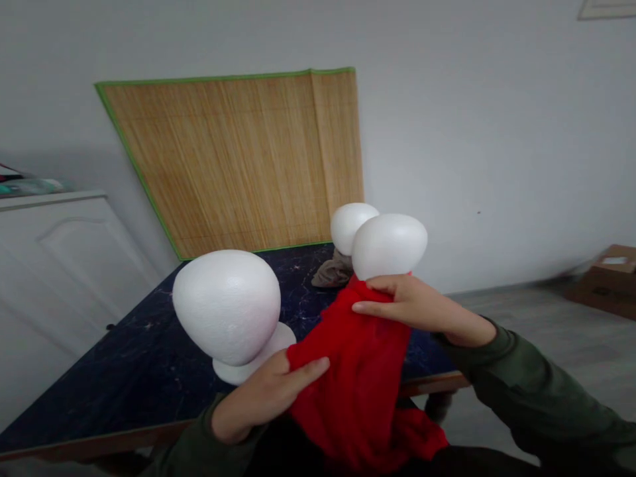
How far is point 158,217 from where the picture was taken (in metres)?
0.826

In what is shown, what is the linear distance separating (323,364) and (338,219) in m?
0.510

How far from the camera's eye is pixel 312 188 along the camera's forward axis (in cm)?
87.1

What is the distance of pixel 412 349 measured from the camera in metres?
0.394

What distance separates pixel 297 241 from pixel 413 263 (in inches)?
23.34

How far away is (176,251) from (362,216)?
84.1 centimetres

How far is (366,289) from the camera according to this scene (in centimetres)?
23.3

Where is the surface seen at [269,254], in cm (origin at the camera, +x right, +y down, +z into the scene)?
(-22.4, 9.8, 96.6)

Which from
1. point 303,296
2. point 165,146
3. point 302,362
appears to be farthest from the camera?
point 165,146

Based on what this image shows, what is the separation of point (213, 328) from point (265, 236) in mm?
692

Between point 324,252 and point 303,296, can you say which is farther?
point 324,252

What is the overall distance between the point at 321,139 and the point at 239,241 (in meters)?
0.639

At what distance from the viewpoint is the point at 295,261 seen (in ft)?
2.721

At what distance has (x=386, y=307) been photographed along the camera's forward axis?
0.208 metres

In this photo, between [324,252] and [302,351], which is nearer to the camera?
[302,351]

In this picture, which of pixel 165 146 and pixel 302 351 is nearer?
pixel 302 351

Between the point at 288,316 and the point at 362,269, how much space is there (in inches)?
9.72

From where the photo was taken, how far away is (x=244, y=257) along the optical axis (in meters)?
0.337

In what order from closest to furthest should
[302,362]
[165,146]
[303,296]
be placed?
[302,362], [303,296], [165,146]

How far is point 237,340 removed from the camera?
0.882 ft

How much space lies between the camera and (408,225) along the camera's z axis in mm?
461

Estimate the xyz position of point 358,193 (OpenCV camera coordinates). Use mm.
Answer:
(178, -256, 925)

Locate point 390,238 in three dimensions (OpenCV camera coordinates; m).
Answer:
(0.151, 0.001, 0.440)
